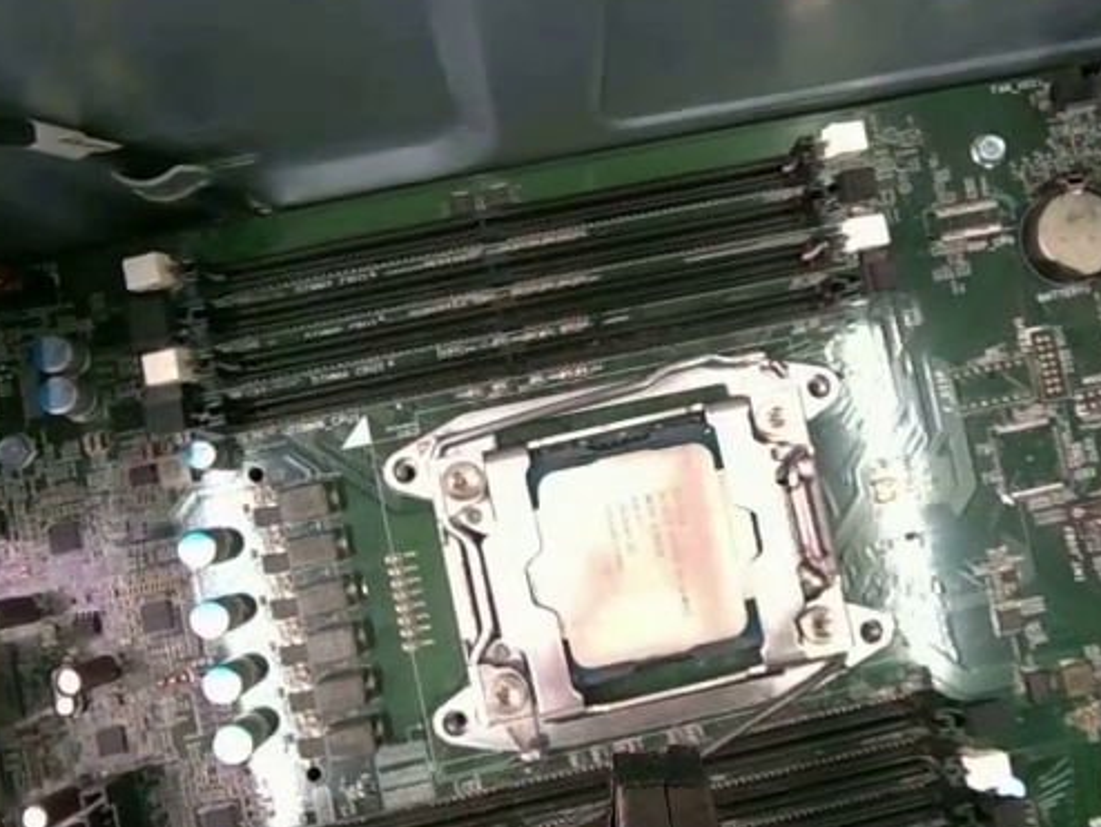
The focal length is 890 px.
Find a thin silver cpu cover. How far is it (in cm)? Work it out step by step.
Location: (638, 538)
Edge pixels: (453, 592), (825, 513)
Span in pixels = √((825 - 453)² + (592 - 513)²) = 380 px
Actual span ≈ 8.3 cm
Depth = focal length × actual span / span in pixels = 890 × 8.3 / 380 = 19.4 cm
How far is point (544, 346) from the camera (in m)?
0.195
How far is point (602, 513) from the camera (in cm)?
18.9
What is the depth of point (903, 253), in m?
0.204
